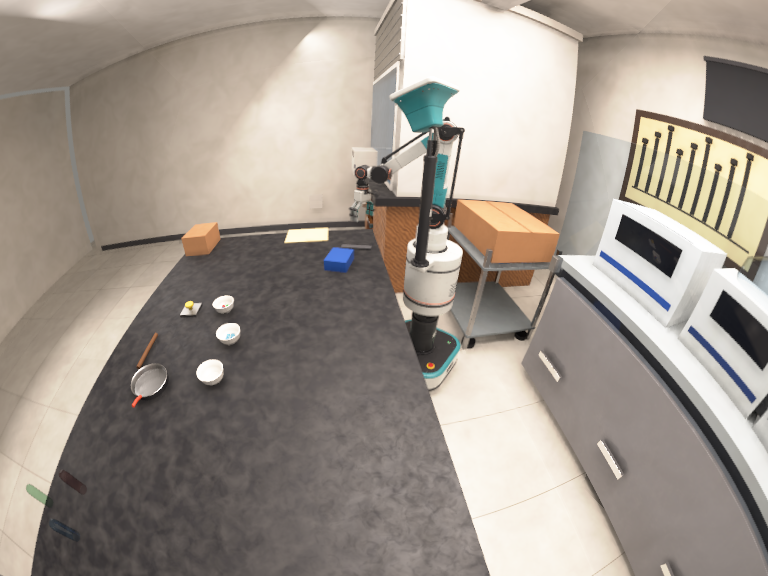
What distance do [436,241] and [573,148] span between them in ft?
8.861

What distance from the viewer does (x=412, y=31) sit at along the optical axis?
1.514m

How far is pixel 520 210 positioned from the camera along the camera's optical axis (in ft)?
6.922

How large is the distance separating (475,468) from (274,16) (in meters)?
4.734

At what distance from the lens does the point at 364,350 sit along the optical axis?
103.6cm

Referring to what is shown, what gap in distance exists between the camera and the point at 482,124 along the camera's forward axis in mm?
1972

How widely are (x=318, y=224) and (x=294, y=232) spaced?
2.176 metres

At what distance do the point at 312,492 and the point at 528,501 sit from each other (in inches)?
48.66

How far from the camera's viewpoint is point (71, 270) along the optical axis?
111.16 inches

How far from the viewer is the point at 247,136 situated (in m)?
3.212

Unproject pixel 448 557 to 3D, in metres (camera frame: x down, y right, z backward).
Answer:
(0.608, 0.146, -0.454)

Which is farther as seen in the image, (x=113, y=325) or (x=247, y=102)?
(x=247, y=102)

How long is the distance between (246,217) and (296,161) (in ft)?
3.559

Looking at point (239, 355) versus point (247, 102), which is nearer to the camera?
point (239, 355)

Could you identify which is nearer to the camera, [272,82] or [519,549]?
[519,549]

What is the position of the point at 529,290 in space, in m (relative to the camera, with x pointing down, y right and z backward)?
(0.027, 1.561, -2.890)

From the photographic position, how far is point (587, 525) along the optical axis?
0.922m

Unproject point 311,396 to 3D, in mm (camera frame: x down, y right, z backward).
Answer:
(336, -224, -849)

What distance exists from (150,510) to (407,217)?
2374 mm

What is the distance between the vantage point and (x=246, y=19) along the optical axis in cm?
221.1

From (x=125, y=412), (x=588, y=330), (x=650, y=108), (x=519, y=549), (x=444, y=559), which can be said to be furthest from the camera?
(x=650, y=108)

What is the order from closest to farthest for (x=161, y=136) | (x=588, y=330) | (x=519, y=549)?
1. (x=519, y=549)
2. (x=588, y=330)
3. (x=161, y=136)

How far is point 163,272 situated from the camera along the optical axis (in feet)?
9.427
